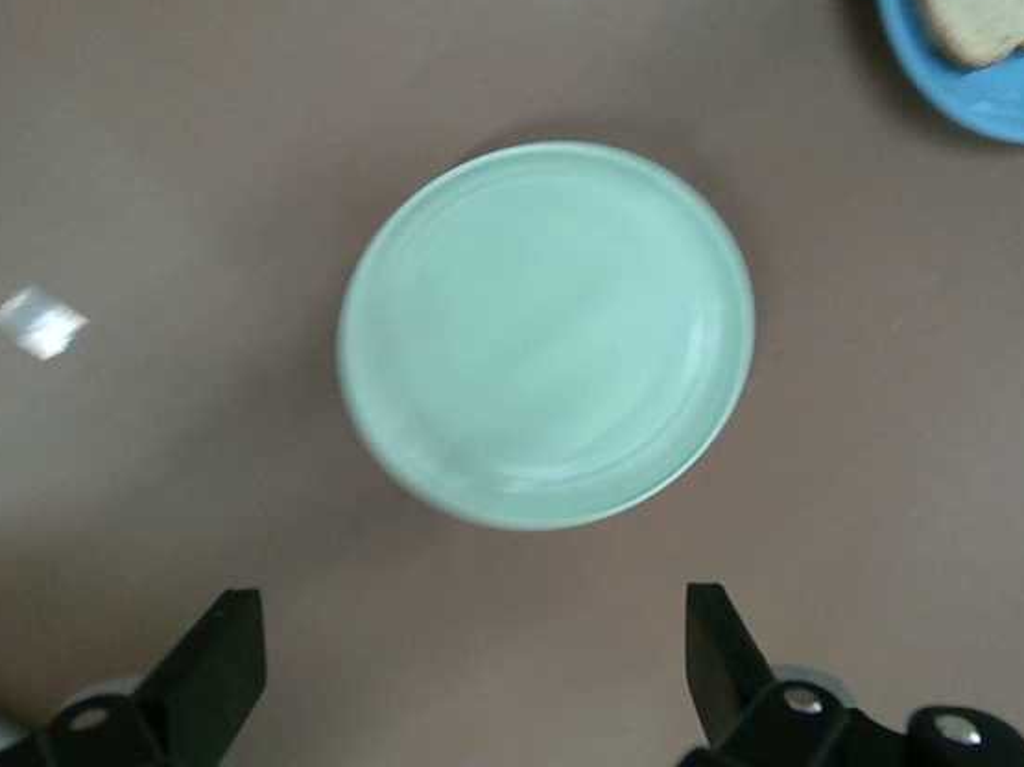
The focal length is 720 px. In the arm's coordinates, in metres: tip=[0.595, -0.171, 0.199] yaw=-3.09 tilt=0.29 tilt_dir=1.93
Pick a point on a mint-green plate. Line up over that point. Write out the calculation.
Mint-green plate: at (548, 336)
Going straight down, the gripper lands at: (463, 310)
Error right in the picture ≈ 0.042 m
Error up in the picture ≈ -0.016 m
Picture right, in the arm's axes = (cos(yaw), sin(yaw)) = (cos(-3.09), sin(-3.09)) = (-0.999, -0.052)
Picture up, in the arm's axes = (-sin(yaw), cos(yaw)) = (0.052, -0.999)
Move = error right × picture right + error up × picture up = 0.042 × (-0.999, -0.052) + (-0.016) × (0.052, -0.999) = (-0.043, 0.014) m
Goal = tip + move = (0.595, -0.171) + (-0.043, 0.014) = (0.552, -0.157) m
Distance to move = √((-0.043)² + 0.014²) = 0.045 m
Lined up already (within 0.02 m)? 0.045 ≥ 0.02, so no
